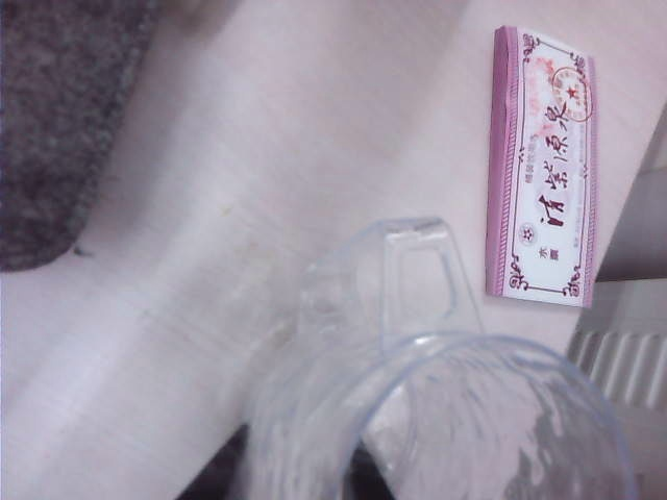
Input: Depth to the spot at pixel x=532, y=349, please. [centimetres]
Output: Approx. 22.0 cm
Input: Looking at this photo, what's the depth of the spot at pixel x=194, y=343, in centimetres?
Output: Approx. 16.8 cm
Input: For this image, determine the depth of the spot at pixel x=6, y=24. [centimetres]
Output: Approx. 9.7 cm
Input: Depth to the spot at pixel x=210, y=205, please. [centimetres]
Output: Approx. 17.5 cm
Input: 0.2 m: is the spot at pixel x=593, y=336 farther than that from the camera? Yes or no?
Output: Yes
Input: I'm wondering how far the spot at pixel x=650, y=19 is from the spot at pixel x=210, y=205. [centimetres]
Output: Approx. 28.0 cm
